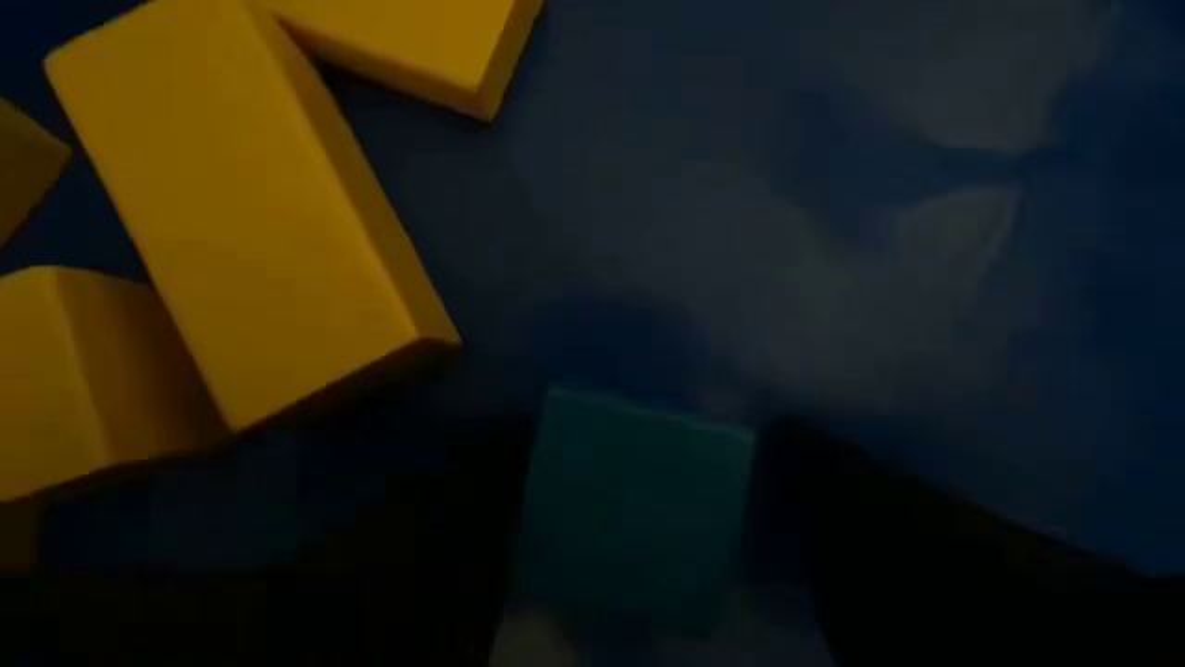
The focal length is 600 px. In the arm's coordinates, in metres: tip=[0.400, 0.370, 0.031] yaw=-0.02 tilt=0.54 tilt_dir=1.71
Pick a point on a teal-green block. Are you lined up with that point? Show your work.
Teal-green block: pixel (637, 491)
Spot straight below the gripper: (652, 443)
Error right in the image ≈ -0.003 m
Error up in the image ≈ -0.007 m
Image right, in the arm's axes = (cos(yaw), sin(yaw)) = (cos(-0.02), sin(-0.02)) = (1.000, -0.020)
Image up, in the arm's axes = (-sin(yaw), cos(yaw)) = (0.020, 1.000)
Move = error right × image right + error up × image up = -0.003 × (1.000, -0.020) + (-0.007) × (0.020, 1.000) = (-0.003, -0.007) m
Target = tip + move = (0.400, 0.370) + (-0.003, -0.007) = (0.397, 0.363) m
Length of the move = √((-0.003)² + (-0.007)²) = 0.008 m
Lined up (within 0.02 m)? 0.008 < 0.02, so yes
